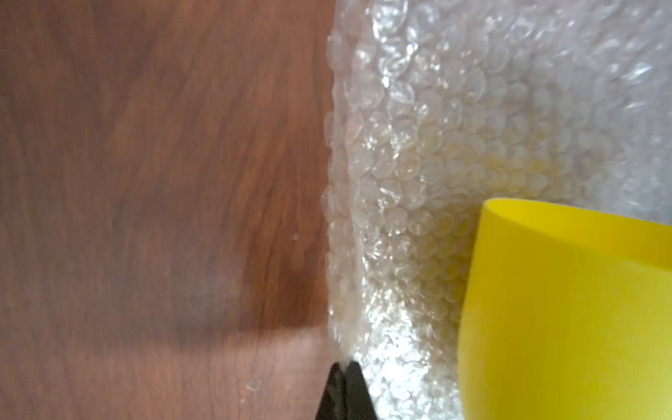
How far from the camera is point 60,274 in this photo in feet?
0.30

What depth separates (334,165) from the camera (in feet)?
0.31

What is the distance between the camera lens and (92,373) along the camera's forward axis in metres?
0.10

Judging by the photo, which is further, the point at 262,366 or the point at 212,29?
the point at 262,366

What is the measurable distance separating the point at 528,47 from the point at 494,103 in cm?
1.9

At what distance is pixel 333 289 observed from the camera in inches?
4.21

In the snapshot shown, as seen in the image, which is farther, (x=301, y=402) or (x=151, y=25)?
(x=301, y=402)

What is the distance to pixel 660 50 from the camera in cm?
9.0

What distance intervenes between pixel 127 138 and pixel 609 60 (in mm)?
160

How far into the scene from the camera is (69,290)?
0.309ft

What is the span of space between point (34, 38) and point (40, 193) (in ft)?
0.13

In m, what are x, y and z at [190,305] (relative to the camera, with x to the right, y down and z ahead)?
(-0.052, 0.032, 0.100)

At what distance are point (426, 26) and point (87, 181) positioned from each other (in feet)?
0.37

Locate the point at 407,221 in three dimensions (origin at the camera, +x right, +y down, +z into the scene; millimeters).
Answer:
(27, 4, 101)

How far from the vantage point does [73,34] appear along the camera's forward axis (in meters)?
0.08

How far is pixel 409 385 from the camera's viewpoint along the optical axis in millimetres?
121

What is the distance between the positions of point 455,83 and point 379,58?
2.5 cm

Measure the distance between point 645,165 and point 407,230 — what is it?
3.83 inches

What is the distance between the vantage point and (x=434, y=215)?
10.0 cm

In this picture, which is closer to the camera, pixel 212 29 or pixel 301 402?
pixel 212 29

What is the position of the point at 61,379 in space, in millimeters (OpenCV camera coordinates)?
(-98, 57, 100)
